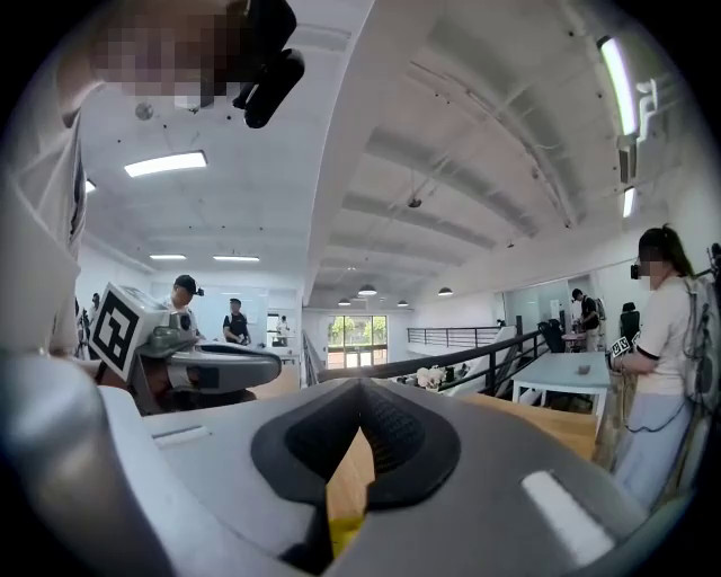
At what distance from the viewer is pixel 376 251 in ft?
16.285

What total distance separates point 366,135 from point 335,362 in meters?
6.649

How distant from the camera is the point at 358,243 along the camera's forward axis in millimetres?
4720

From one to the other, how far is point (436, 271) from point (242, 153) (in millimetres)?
7134

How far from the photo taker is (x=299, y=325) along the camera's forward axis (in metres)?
4.910

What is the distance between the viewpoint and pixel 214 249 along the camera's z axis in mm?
4198

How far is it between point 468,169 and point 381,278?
522.9 centimetres

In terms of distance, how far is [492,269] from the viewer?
4885 mm

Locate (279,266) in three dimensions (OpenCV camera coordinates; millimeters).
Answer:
(-2450, -753, 4862)

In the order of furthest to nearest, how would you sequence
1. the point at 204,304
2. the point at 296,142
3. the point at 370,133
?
the point at 204,304, the point at 296,142, the point at 370,133

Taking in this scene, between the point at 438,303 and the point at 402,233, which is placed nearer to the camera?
the point at 402,233

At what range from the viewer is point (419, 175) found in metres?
2.480

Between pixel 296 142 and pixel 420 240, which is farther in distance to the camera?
pixel 420 240

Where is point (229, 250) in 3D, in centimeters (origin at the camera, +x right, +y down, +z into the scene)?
(-393.3, -121.7, 428.9)

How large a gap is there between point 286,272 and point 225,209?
2427 millimetres

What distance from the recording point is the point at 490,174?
2183 millimetres

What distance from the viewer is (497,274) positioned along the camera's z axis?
473.9 cm

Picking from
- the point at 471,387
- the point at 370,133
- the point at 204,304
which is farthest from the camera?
the point at 204,304

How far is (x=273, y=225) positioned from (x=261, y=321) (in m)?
2.658

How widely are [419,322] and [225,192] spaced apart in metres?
7.787

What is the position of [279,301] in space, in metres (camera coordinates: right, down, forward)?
(-2.445, 0.310, 4.875)

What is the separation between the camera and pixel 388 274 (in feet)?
23.053
